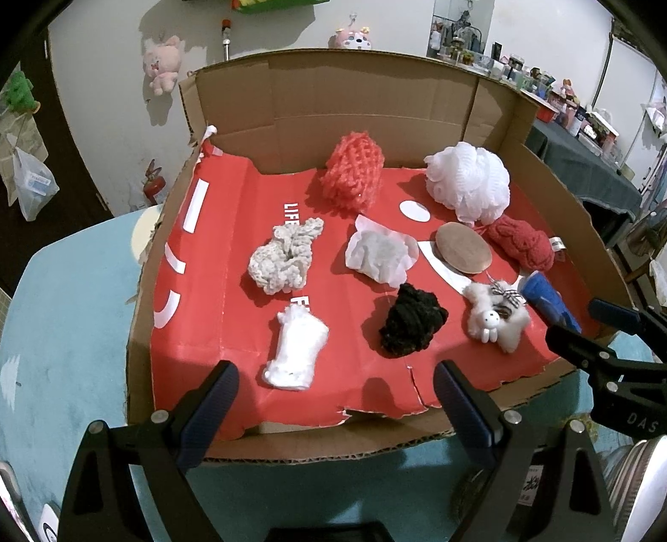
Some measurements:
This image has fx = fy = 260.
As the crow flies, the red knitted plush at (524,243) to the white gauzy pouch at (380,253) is 144mm.
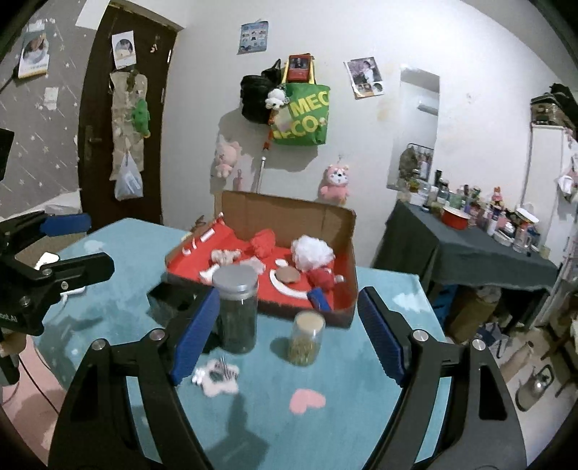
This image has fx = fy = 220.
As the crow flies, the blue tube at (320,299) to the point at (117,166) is 1491mm.
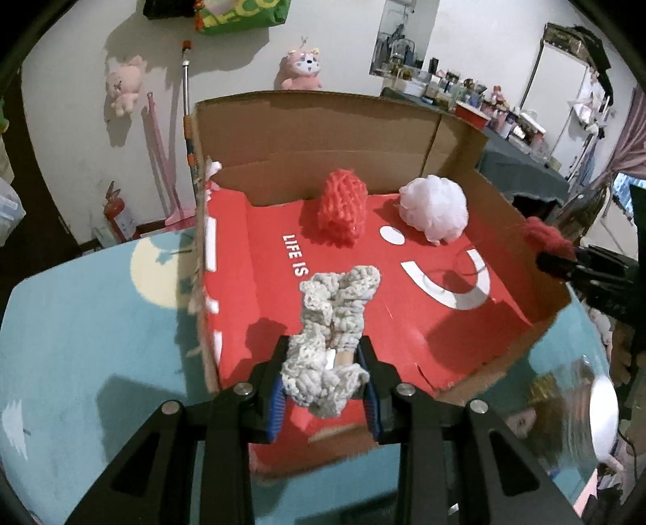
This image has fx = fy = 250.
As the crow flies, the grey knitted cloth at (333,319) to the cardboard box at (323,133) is 207mm.
